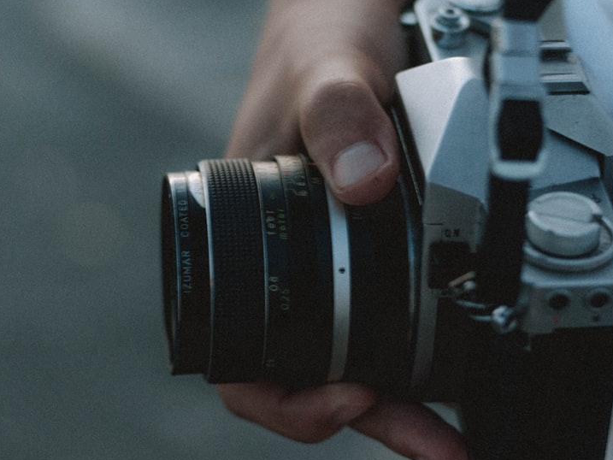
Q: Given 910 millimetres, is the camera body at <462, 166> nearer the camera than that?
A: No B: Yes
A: B
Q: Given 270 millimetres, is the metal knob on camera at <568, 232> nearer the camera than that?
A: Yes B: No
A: B
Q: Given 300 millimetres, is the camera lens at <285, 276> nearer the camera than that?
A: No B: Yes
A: A
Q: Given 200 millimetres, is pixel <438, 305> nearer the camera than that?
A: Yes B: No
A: B
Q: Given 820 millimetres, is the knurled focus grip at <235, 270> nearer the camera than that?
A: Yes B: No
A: A
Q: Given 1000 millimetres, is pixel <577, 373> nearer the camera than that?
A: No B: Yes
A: B
